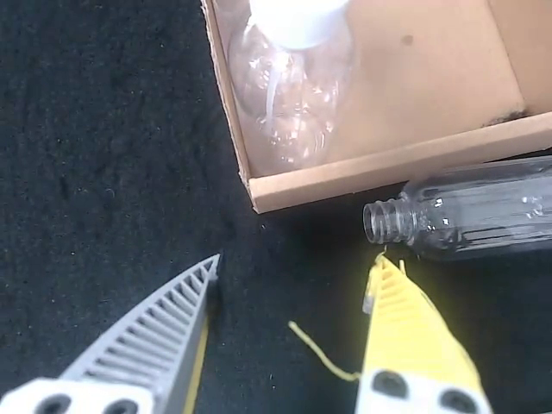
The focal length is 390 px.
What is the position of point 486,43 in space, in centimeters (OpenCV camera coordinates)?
(11.8, -8.5, 21.2)

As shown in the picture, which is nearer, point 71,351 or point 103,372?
point 103,372

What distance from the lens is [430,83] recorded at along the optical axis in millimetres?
209

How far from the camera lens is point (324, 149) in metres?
0.205

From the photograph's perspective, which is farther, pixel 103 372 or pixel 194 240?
pixel 194 240

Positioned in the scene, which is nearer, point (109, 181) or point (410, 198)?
point (410, 198)

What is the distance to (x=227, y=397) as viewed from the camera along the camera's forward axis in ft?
0.599

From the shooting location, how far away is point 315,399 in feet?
0.594

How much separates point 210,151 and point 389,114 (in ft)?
0.316

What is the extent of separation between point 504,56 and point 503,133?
0.082 metres

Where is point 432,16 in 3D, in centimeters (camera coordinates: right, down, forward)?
(9.2, -10.2, 21.7)

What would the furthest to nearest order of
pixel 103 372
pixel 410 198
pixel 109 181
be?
pixel 109 181 > pixel 410 198 > pixel 103 372

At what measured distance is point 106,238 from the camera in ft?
0.653

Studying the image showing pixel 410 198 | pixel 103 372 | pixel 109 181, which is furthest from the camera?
pixel 109 181

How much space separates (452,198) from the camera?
0.548ft

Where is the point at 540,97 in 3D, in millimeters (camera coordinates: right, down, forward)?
(134, -51, 192)

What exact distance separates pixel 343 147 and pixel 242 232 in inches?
2.69

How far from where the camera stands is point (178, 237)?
19.8cm

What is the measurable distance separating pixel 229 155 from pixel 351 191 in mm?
65

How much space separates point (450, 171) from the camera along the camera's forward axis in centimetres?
17.3

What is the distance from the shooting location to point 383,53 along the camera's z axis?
214 mm

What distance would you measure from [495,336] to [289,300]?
0.099 metres

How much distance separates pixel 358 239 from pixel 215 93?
10.8cm
